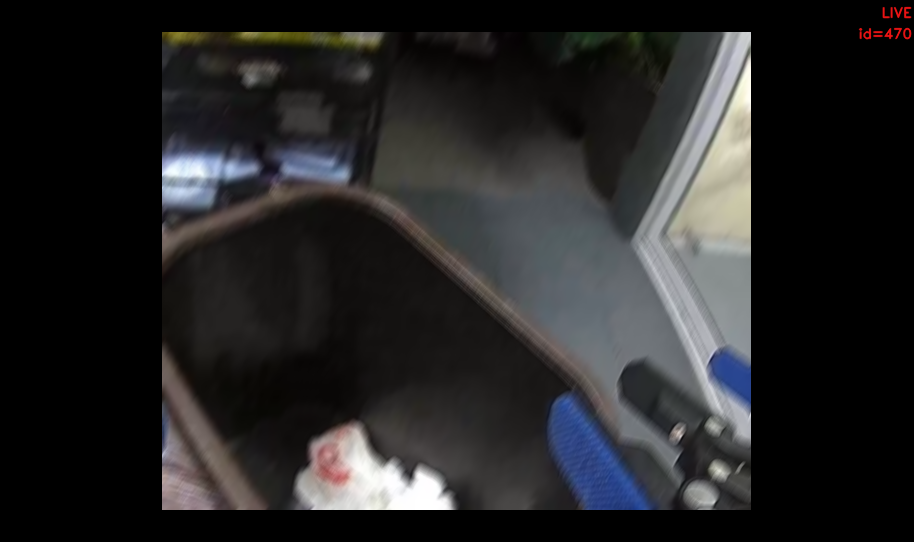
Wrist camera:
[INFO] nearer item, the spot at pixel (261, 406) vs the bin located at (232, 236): The bin located at (232, 236).
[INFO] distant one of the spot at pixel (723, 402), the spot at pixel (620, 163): The spot at pixel (620, 163).
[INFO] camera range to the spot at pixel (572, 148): 209.6 centimeters.
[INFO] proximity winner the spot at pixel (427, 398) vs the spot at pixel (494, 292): The spot at pixel (494, 292).
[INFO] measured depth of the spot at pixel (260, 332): 39.2 centimeters.
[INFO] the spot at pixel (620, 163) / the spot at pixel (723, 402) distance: 100.7 centimeters.
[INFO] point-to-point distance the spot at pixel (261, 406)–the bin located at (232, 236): 24.4 centimeters.
